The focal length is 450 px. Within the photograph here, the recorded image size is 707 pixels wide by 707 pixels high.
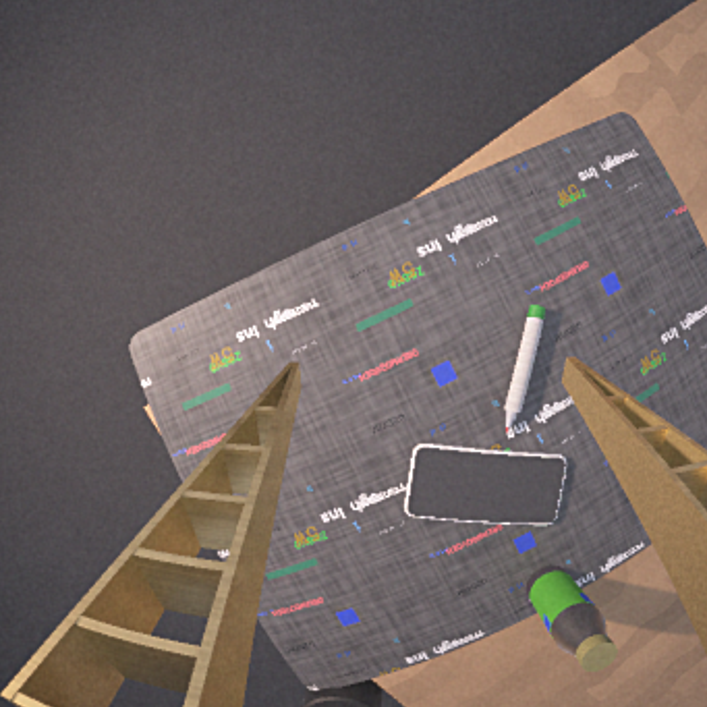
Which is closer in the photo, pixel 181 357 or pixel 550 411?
pixel 550 411

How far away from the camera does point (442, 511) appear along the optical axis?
400 millimetres

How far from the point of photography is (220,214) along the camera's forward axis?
1.055 m

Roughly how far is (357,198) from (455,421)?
756 millimetres

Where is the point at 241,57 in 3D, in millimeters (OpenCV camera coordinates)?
(-334, -816, 1058)

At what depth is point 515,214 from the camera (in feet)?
1.324

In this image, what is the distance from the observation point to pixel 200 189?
1.061 m

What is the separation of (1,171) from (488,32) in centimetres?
163.3

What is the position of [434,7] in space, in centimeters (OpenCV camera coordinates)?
(22.2, -97.7, 101.0)

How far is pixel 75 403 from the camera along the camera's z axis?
1.088m

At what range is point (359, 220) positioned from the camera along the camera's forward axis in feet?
3.359

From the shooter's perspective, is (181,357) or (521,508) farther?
(181,357)

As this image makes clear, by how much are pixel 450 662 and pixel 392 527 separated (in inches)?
7.08

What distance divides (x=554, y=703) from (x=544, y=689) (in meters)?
0.035

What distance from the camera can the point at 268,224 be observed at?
41.07 inches

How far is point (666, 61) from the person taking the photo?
1.262 ft

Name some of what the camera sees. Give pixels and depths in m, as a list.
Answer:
- bottle (571, 618): 0.301 m
- marker (523, 363): 0.388 m
- phone (484, 486): 0.397 m
